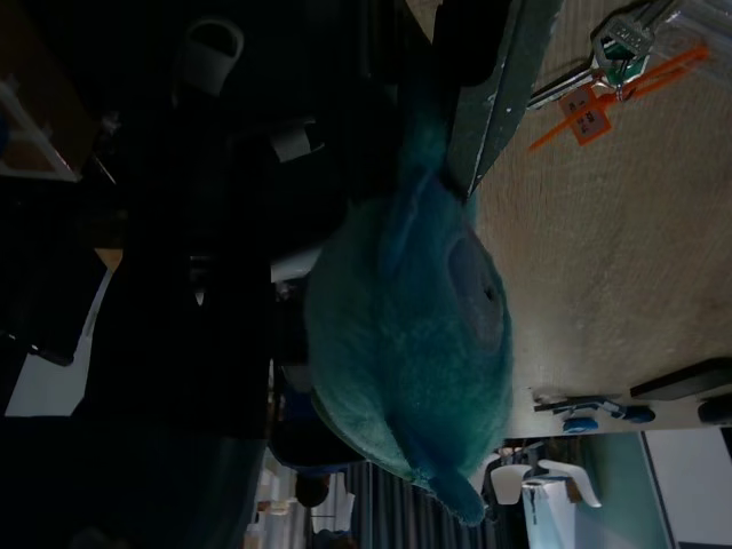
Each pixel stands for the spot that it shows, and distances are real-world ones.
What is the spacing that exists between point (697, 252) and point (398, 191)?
0.418m

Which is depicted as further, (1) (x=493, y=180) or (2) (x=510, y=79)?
(1) (x=493, y=180)

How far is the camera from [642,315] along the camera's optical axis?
19.33 inches

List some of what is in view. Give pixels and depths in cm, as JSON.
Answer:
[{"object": "keys", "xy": [622, 52], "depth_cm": 20.1}, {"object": "plush", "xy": [400, 344], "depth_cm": 6.5}]

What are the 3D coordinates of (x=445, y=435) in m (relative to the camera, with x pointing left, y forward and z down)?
(-0.012, 0.068, 0.023)

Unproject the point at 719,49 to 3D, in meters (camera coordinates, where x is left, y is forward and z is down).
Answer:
(-0.160, 0.201, -0.104)

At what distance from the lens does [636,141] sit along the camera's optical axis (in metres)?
0.255

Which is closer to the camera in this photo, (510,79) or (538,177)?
(510,79)

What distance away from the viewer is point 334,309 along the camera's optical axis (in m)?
0.071

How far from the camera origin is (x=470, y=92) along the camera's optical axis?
0.066 meters

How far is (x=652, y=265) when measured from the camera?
0.400 metres

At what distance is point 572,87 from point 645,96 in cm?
4.0

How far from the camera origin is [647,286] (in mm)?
436

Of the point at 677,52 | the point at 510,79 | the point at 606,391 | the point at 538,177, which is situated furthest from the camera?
the point at 606,391

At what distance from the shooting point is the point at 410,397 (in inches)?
2.60

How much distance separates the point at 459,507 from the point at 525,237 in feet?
1.046

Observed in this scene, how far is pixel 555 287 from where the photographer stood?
44.0 centimetres

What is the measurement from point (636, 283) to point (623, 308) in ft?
0.191
